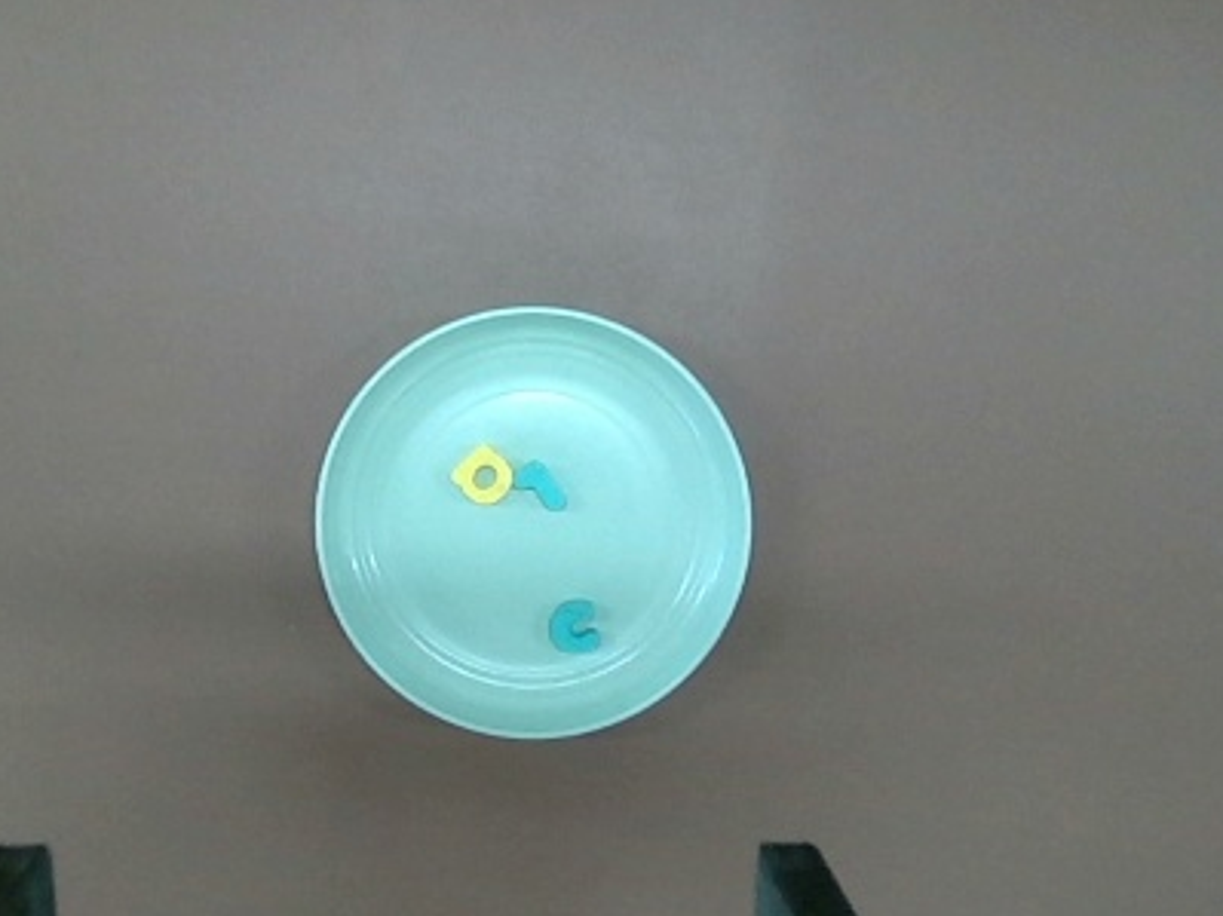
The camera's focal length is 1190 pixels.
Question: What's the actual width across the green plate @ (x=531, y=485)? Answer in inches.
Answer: 7.7 in

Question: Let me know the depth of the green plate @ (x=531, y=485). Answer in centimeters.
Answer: 55.6 cm

